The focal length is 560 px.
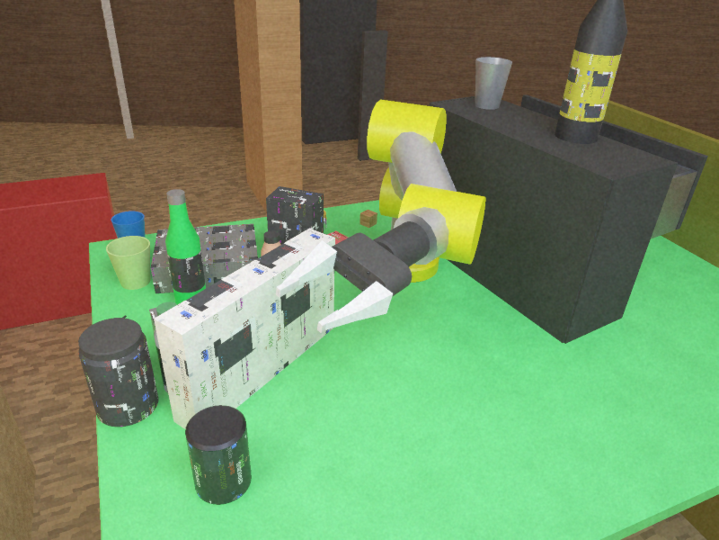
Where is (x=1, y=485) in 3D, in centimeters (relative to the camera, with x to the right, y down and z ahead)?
(-79.1, 47.5, 123.2)

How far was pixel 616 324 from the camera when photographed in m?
1.09

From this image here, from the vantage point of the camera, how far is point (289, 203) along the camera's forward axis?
111.9 centimetres

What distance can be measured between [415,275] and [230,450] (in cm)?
60.3

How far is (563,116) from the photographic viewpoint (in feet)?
3.28

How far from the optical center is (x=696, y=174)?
1.01 metres

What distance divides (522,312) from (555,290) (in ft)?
0.35

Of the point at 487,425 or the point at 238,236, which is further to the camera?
the point at 238,236

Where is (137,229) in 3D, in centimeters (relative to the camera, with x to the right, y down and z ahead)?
(-47.7, -8.6, 119.6)

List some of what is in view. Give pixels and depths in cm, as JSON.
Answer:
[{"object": "cup", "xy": [130, 265], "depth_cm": 108.3}, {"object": "can", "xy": [219, 454], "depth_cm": 66.8}, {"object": "box", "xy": [243, 329], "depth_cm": 81.0}]

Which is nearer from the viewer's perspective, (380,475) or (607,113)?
(380,475)

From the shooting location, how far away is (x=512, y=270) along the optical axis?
1094mm

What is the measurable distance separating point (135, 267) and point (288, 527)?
24.35 inches

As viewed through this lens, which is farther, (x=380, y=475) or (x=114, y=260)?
(x=114, y=260)

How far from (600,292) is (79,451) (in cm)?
145.8

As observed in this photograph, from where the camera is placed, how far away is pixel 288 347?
929 millimetres

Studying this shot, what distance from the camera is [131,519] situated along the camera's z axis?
2.292 ft

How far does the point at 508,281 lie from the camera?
111.3 centimetres
